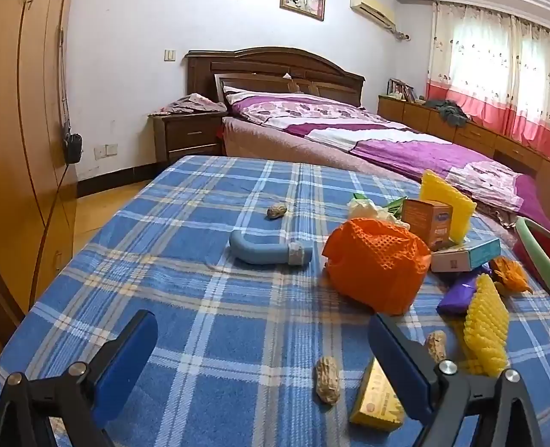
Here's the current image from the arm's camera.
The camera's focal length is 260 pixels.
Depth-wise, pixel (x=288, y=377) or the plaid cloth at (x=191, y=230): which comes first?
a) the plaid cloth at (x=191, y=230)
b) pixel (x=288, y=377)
b) pixel (x=288, y=377)

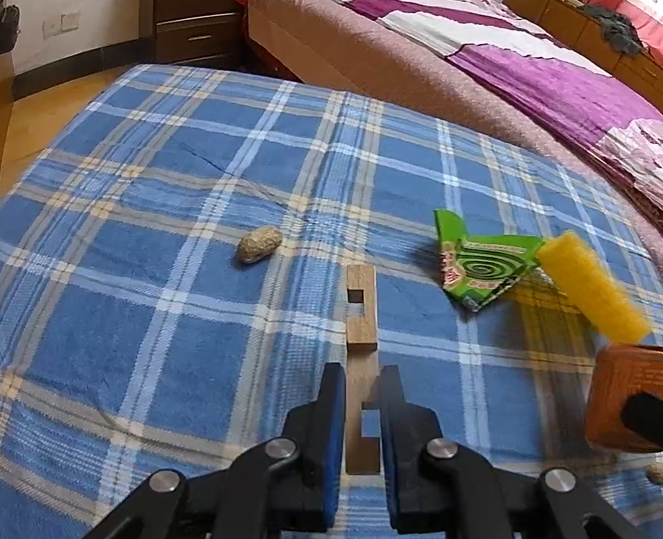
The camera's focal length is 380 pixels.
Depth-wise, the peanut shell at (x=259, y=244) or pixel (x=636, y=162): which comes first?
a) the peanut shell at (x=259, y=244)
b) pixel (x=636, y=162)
a) the peanut shell at (x=259, y=244)

